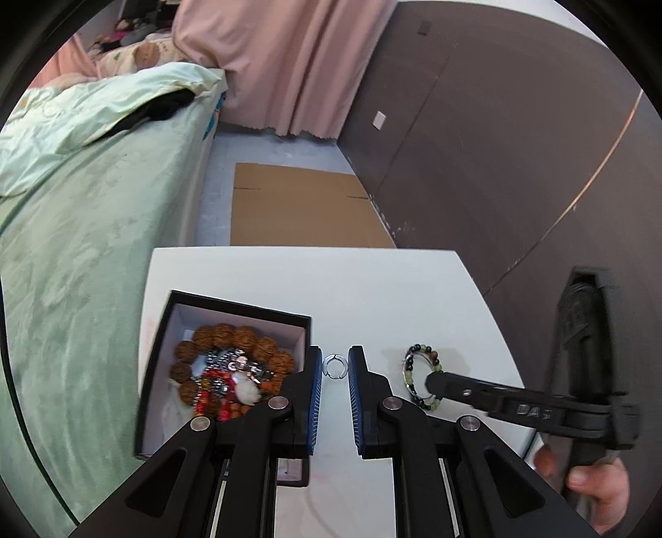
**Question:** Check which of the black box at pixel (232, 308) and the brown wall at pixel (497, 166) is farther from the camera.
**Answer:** I'd go with the brown wall.

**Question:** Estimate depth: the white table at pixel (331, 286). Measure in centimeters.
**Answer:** 27.6 centimeters from the camera.

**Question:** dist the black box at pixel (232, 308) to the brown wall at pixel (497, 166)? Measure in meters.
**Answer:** Straight line: 0.808 meters.

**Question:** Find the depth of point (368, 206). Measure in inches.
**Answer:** About 47.8 inches from the camera.

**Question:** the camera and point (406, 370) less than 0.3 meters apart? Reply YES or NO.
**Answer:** YES

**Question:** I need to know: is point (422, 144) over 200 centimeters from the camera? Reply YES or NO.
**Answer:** NO

